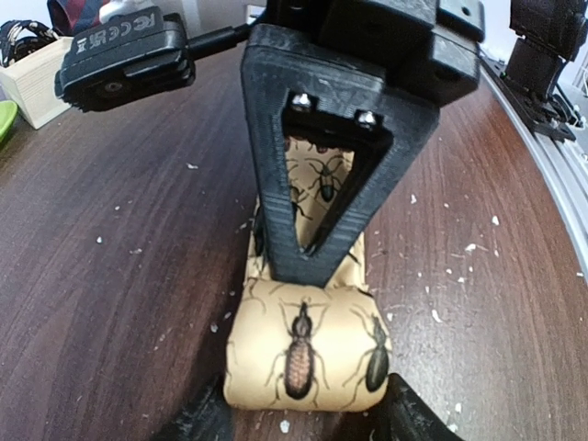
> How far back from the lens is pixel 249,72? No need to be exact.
80 millimetres
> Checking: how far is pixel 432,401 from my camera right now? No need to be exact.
97 millimetres
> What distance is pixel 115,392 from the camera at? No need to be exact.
91 millimetres
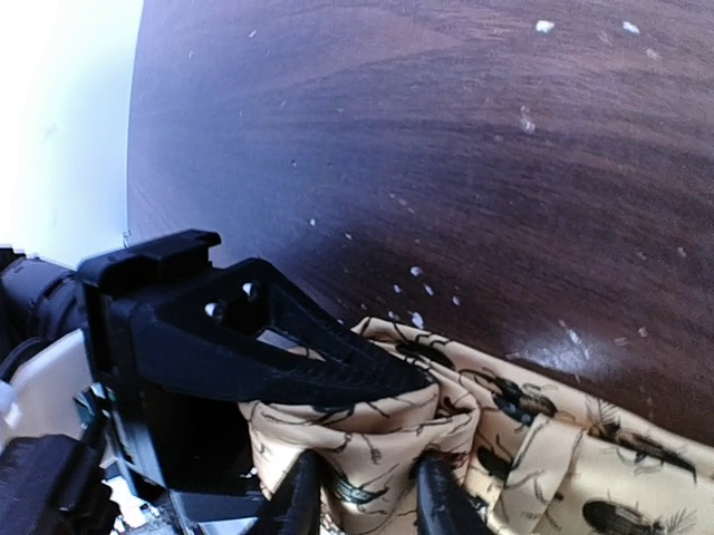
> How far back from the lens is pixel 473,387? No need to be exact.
99 millimetres
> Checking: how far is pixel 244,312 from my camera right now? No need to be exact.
123 millimetres
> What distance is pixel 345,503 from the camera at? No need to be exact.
80 millimetres
